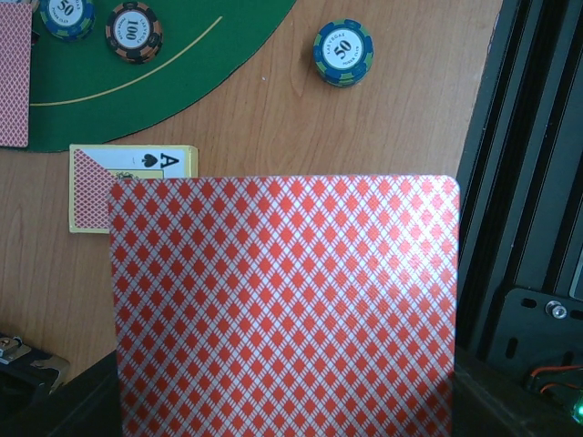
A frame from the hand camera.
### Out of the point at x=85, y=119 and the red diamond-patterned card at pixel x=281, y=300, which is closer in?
The red diamond-patterned card at pixel x=281, y=300 is closer to the camera.

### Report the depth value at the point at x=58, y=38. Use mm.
Close to 269 mm.

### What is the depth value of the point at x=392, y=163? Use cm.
I'd say 26.2 cm.

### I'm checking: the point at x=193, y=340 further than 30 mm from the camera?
Yes

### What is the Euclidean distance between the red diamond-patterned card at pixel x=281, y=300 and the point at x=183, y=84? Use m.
It's about 0.246 m.

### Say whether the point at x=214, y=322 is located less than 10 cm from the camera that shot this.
Yes

